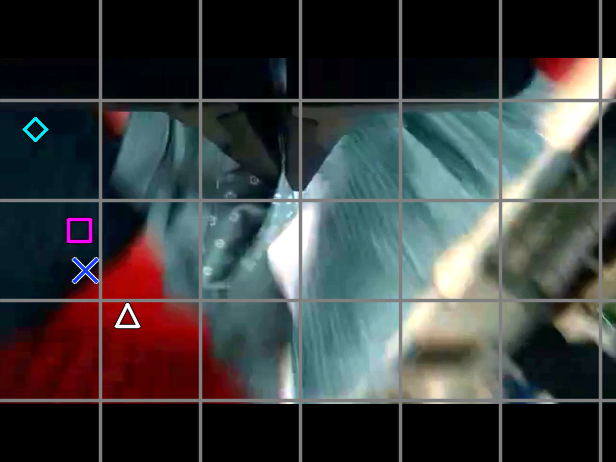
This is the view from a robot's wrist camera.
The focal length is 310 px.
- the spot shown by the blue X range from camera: 32.7 cm
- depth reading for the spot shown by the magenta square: 29.8 cm
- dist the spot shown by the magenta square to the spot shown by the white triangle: 16.0 cm
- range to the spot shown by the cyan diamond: 25.6 cm
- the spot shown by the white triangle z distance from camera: 40.9 cm
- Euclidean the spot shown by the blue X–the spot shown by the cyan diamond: 14.6 cm
